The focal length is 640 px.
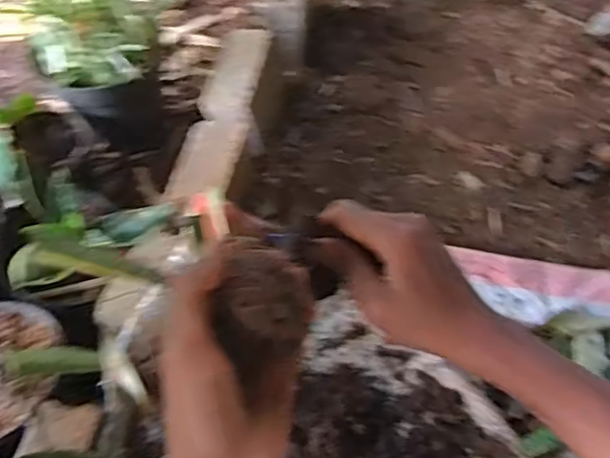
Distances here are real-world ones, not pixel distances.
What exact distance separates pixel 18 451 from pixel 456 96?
0.973 metres

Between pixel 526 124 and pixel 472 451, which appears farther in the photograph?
pixel 526 124

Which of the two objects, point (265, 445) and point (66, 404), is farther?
point (66, 404)

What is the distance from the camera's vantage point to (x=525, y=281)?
0.972 meters

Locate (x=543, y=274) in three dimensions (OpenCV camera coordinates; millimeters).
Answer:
(379, 72, 991)

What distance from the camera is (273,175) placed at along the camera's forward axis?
1.035 metres

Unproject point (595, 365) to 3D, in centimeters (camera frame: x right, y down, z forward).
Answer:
(41.6, 19.6, 88.8)

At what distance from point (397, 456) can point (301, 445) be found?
0.125m

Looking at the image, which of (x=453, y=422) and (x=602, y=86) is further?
(x=602, y=86)

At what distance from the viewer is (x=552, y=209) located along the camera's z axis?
1.077m

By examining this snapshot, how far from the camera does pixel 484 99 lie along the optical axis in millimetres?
1256

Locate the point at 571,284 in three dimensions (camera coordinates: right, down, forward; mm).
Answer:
(421, 88, 983)

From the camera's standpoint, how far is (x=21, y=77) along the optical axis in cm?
127.9

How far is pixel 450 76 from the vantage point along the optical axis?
1.301 m

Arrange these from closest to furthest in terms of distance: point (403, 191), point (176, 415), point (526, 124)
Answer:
point (176, 415), point (403, 191), point (526, 124)

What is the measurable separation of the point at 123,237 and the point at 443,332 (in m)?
0.610

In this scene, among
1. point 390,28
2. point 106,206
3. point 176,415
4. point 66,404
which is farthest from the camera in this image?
point 390,28

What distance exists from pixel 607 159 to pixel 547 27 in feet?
1.322

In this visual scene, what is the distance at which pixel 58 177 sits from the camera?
882 mm

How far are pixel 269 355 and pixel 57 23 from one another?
32.05 inches

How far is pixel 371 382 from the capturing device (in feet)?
2.890

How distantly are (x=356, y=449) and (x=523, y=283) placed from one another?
1.233 ft

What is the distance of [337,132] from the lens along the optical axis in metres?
1.143
